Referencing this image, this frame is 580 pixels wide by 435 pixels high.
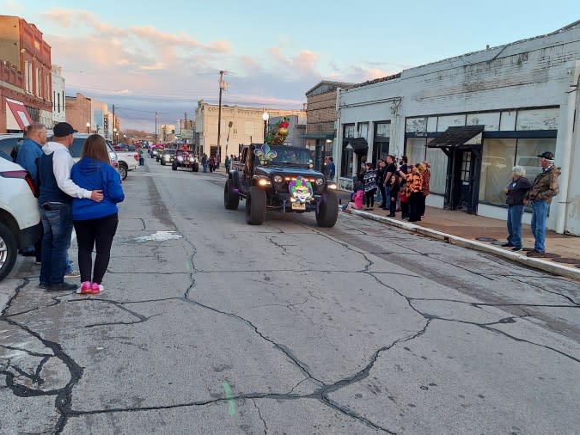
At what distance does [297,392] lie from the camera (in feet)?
12.7

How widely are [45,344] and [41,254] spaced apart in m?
2.12

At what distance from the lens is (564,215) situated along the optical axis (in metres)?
13.1

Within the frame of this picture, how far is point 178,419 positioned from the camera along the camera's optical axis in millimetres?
3454

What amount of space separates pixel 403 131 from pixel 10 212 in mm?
16961

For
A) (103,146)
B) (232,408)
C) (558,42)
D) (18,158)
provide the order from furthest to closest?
(558,42) > (18,158) > (103,146) > (232,408)

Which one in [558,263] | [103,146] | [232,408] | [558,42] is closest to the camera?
[232,408]

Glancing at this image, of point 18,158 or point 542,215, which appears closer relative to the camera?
point 18,158

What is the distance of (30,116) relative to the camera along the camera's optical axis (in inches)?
1385

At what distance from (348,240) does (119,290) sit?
19.1 ft

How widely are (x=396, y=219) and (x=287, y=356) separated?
36.2ft

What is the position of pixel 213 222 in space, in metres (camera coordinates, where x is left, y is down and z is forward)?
(1.77, 0.11, 12.67)

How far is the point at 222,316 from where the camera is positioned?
18.2ft

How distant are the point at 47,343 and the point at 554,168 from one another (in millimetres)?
8641

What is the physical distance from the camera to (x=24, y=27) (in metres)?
34.7

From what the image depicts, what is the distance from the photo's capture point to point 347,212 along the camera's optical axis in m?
17.4

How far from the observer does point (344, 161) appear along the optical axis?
27.6 m

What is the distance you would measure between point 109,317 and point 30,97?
34.7 m

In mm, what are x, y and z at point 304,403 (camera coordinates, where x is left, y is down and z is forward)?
(-102, 1276, 3712)

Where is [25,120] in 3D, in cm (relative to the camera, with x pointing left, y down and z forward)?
(1477, -540, 3078)

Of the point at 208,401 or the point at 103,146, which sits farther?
the point at 103,146

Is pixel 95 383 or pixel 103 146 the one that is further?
pixel 103 146

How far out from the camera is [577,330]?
5725 millimetres
